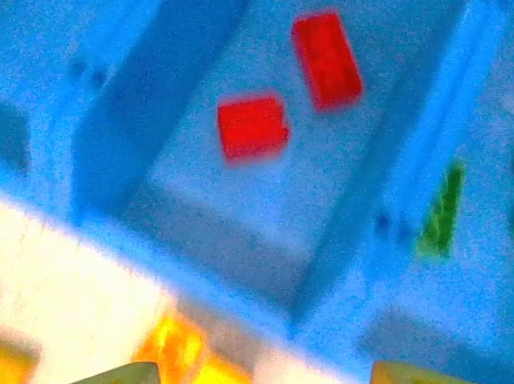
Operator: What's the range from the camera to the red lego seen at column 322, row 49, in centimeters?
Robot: Approximately 31 centimeters.
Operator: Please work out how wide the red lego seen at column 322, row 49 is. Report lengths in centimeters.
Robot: I'd say 4 centimeters.
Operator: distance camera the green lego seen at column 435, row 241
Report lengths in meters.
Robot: 0.29 meters, roughly.
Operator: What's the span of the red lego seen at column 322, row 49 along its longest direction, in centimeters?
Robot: 7 centimeters, roughly.
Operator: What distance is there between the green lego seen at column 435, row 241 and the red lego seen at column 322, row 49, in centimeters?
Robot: I'd say 15 centimeters.
